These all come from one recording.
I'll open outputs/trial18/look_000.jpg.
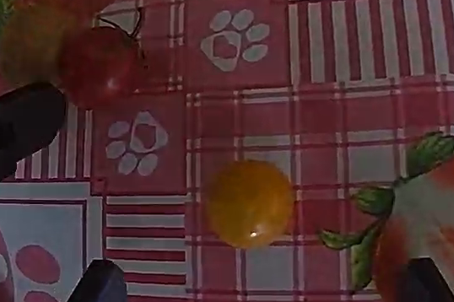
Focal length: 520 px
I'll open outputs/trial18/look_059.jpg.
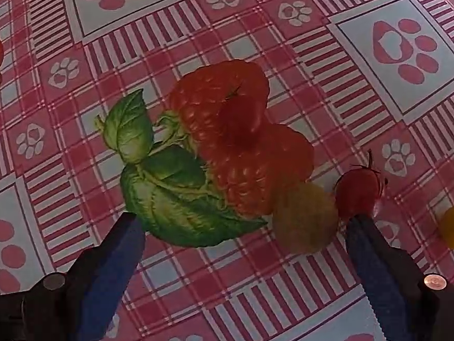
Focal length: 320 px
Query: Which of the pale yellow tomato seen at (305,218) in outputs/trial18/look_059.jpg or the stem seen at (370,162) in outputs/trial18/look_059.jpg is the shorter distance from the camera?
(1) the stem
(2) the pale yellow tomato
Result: 2
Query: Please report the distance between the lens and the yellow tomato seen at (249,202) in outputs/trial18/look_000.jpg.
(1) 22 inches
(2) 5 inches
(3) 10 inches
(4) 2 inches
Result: 2
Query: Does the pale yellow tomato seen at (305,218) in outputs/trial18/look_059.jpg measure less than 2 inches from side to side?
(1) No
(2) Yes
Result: 2
